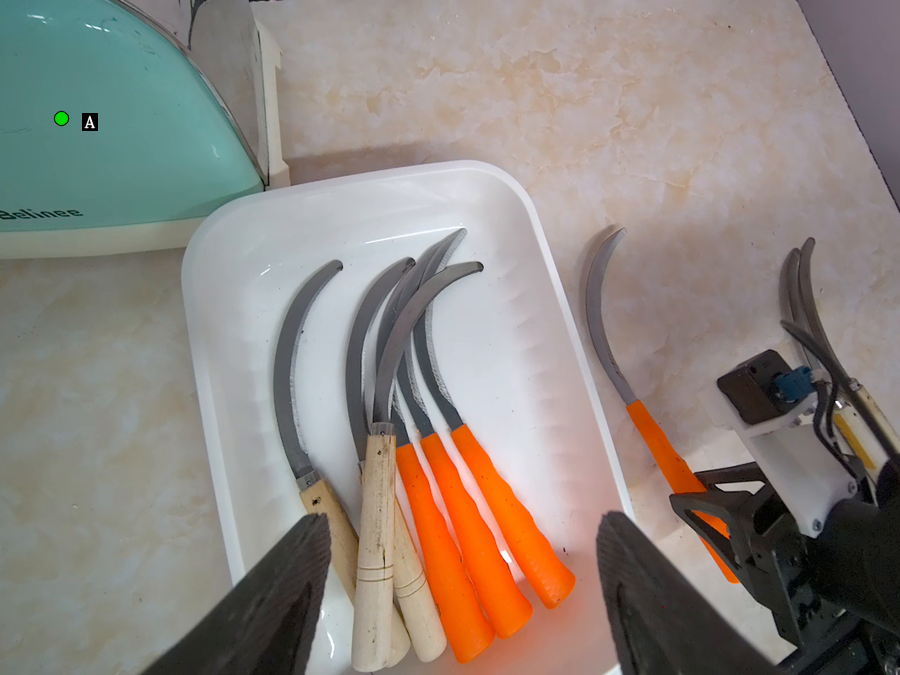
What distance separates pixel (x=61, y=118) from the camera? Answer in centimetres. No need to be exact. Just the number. 18
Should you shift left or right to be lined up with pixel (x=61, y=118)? left
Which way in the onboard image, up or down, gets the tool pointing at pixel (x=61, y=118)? up
